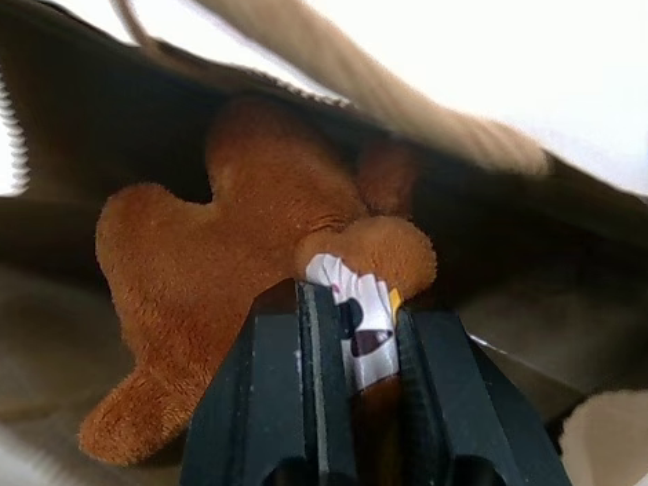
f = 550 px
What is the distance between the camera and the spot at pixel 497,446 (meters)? Approximately 0.062 meters.
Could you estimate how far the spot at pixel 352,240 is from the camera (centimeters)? Approximately 9.3 centimeters.
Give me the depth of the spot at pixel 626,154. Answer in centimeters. Approximately 35.1 centimeters.
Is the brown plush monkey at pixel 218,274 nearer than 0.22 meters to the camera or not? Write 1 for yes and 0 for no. 1
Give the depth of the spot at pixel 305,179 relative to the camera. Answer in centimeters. Approximately 11.2 centimeters.
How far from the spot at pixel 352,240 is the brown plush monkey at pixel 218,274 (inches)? Approximately 1.2 inches.
